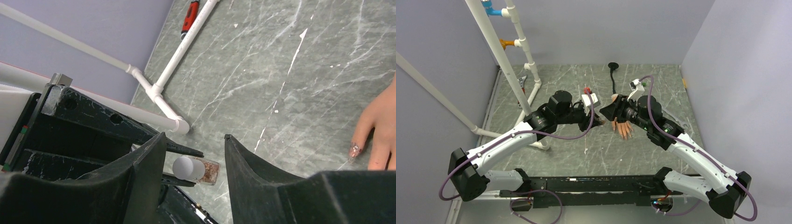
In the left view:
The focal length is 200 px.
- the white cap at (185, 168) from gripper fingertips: 2.8 cm
